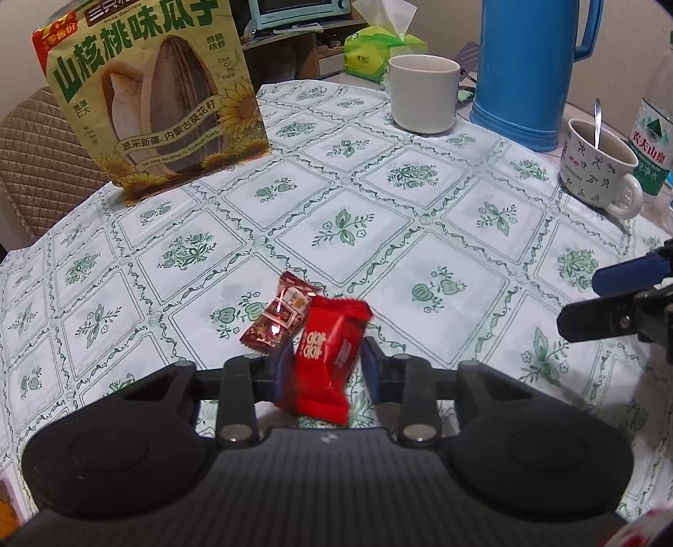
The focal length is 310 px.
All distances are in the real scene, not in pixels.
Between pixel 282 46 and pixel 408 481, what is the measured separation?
121.3 cm

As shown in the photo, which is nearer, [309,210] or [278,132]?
[309,210]

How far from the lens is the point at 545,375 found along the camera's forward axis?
0.483 ft

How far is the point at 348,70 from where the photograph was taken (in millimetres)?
524

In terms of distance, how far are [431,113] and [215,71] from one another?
0.764 feet

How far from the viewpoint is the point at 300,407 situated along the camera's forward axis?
0.14 metres

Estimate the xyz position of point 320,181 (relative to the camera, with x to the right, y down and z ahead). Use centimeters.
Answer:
(-0.7, -8.0, 28.8)

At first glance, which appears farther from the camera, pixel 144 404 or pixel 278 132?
pixel 278 132

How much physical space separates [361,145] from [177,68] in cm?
20.9

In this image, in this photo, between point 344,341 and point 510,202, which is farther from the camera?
point 510,202

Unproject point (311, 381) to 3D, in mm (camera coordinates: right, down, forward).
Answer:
(-8, 53, 138)

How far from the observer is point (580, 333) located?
10.7 centimetres

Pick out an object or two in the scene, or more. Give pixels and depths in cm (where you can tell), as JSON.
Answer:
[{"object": "blue thermos", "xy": [530, 72], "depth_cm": 24.5}, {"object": "big sunflower seed bag", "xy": [156, 93], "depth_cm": 23.1}, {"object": "water bottle", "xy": [654, 139]}, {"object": "white mug", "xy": [423, 95], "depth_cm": 29.2}, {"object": "quilted chair", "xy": [38, 168]}, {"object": "tissue pack", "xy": [379, 51], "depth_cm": 43.0}]

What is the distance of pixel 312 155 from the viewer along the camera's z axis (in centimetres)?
32.1

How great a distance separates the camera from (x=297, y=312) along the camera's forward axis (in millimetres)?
178

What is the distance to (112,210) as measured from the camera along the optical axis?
31.0 cm

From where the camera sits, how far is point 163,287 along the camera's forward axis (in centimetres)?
22.2

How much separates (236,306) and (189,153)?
0.639ft
